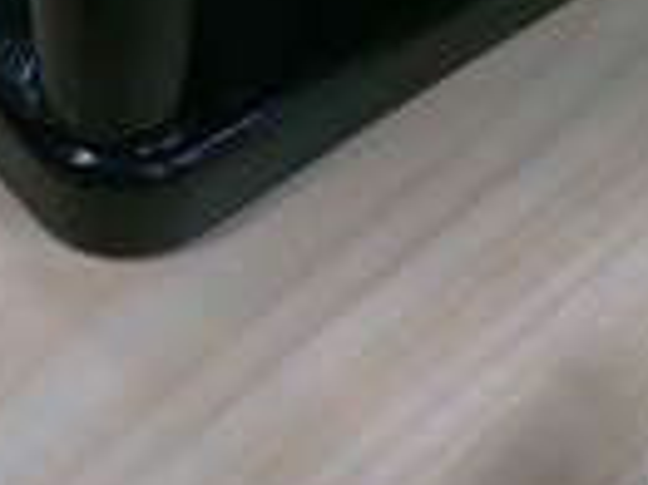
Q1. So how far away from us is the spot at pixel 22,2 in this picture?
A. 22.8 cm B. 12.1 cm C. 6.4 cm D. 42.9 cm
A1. B

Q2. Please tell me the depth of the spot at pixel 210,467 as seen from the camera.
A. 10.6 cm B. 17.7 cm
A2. A

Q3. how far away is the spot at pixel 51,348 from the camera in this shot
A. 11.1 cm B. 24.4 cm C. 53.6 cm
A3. A

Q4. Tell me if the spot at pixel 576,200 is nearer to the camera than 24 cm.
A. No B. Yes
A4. B

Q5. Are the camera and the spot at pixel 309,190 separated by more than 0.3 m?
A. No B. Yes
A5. A

